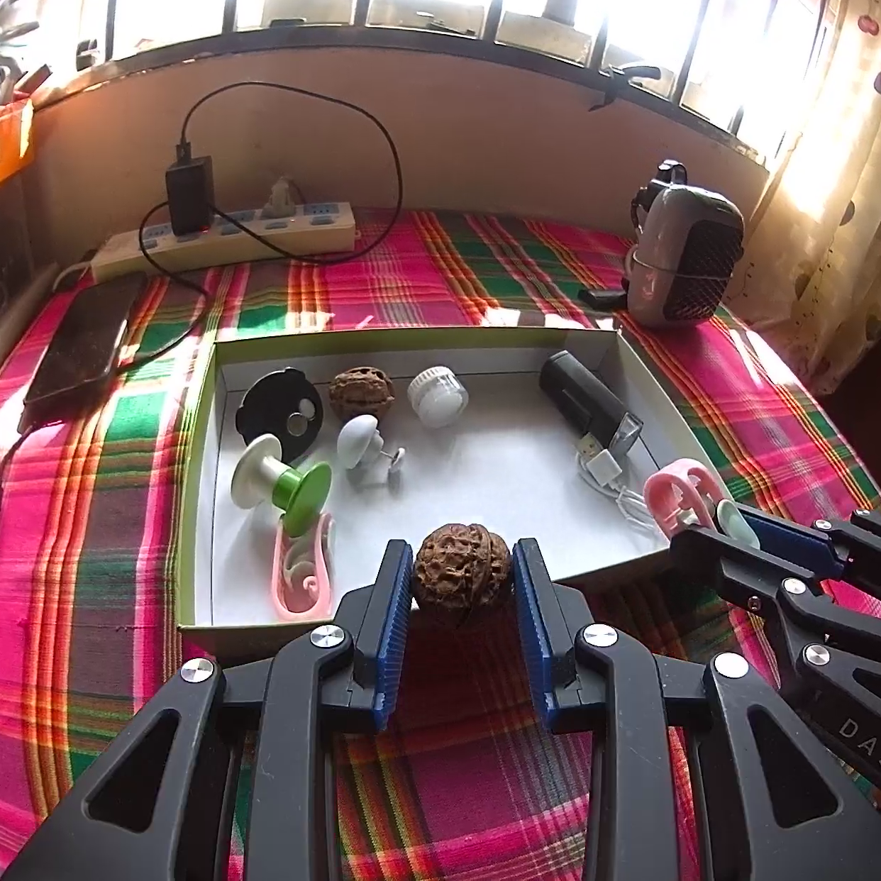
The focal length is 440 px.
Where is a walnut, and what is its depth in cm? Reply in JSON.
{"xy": [461, 571], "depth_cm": 10.7}
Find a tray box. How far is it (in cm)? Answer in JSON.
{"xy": [206, 499], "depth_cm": 16.4}
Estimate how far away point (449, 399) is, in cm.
21.6
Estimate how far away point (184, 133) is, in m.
0.253
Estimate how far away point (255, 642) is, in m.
0.126
